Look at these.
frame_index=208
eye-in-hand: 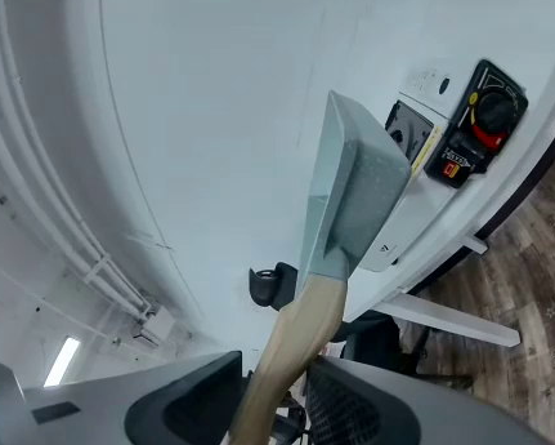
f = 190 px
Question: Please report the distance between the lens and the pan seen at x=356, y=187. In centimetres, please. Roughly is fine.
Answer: Roughly 8 centimeters.

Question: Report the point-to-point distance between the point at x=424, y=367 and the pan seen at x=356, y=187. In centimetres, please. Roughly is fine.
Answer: Roughly 133 centimeters.

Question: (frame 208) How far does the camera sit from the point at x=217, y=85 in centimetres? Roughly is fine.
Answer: Roughly 73 centimeters.

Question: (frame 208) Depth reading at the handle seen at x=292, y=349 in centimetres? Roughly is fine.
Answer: Roughly 8 centimeters.

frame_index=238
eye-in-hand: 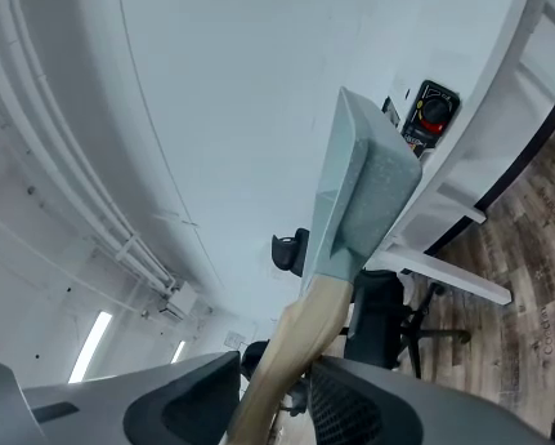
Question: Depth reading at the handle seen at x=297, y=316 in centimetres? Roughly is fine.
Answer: Roughly 9 centimeters.

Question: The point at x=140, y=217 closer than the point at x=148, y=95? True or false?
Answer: False.

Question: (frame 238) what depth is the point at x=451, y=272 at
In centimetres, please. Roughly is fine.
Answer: Roughly 56 centimeters.

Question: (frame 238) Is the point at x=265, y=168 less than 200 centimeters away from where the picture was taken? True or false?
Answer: True.

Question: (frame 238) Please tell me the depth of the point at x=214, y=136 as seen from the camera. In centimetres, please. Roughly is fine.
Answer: Roughly 119 centimeters.

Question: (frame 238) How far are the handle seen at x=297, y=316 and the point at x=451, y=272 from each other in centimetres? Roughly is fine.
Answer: Roughly 80 centimeters.

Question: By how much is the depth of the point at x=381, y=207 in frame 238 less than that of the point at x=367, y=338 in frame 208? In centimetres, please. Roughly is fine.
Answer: 59 centimeters.

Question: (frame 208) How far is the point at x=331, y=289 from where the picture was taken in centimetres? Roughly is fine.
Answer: Roughly 9 centimeters.

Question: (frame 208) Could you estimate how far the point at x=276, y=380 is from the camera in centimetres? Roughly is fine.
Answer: Roughly 8 centimeters.

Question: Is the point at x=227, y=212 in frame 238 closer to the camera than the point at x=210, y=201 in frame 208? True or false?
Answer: False.

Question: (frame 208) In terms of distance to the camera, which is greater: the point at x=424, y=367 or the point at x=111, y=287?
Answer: The point at x=111, y=287.

